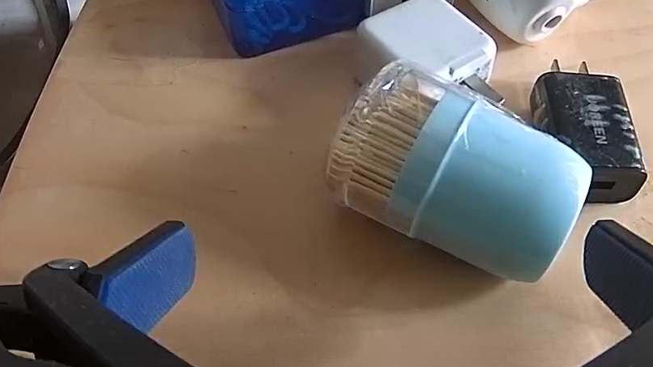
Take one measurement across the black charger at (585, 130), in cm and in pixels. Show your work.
Real span ≈ 4.3 cm
Endpoints: (567, 71), (607, 203)
Span in pixels = √((607 − 567)² + (203 − 71)²) = 138 px
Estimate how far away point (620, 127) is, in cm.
17.2
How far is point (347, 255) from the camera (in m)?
0.163
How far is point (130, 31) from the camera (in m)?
0.221
